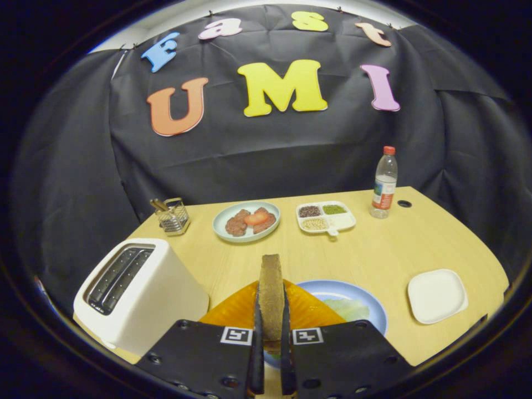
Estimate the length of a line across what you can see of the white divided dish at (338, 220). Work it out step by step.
Actual size: about 16.9 cm
Edges: (297, 221), (354, 216)
Size in pixels = sqrt((354 - 297)^2 + (221 - 216)^2) = 57 px
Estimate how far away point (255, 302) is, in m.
0.098
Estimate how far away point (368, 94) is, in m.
0.588
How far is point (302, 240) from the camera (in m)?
0.444
